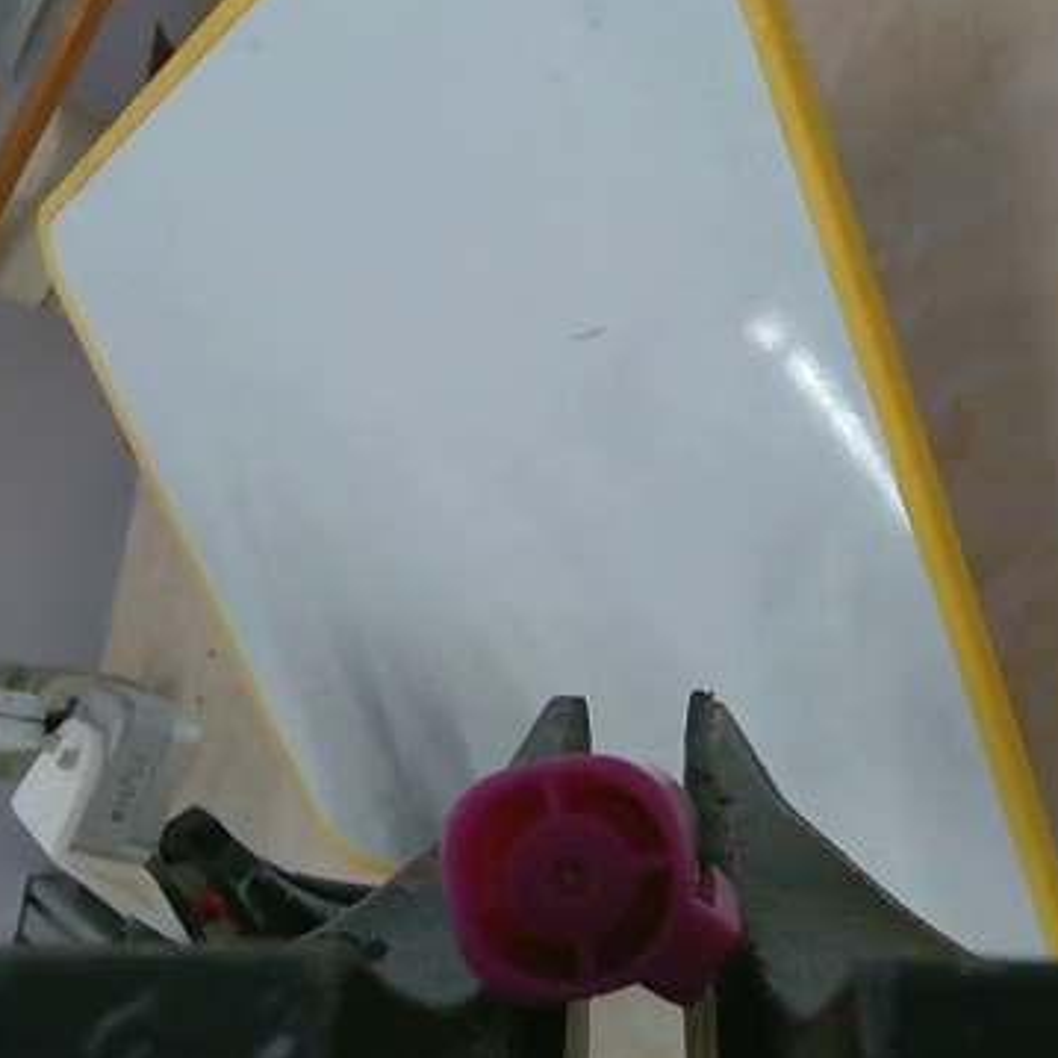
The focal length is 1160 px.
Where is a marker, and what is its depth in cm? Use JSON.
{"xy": [576, 873], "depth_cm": 7.1}
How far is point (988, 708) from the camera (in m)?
0.234
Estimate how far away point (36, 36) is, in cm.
59.7
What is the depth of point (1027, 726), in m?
0.296
